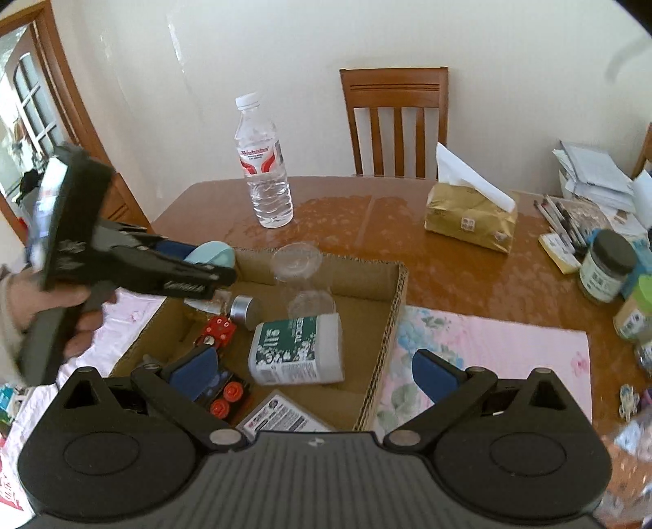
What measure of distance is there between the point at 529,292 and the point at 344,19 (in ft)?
3.509

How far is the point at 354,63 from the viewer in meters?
0.916

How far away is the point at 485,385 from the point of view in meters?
0.076

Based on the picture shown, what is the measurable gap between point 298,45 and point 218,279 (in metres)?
1.134

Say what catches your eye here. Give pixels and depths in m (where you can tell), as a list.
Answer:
- green-labelled white bottle (297, 350): 0.261 m
- clear plastic jar (303, 285)

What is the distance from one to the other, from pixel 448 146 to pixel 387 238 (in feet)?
2.846

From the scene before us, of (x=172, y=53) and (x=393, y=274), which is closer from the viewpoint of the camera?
(x=393, y=274)

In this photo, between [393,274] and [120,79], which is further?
[120,79]

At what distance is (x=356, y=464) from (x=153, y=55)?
5.646 ft

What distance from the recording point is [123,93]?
4.053 ft

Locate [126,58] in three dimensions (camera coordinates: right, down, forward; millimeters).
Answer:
(-1017, -1189, 1059)

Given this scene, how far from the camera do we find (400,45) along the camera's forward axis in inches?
31.79

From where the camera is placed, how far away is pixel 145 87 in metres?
1.189

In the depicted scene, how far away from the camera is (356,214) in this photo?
1.603 feet

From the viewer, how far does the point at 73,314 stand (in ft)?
0.537

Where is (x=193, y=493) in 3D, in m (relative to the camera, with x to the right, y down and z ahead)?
(-0.020, 0.035, 0.038)

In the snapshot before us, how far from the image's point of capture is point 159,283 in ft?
0.590

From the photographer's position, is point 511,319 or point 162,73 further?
point 162,73
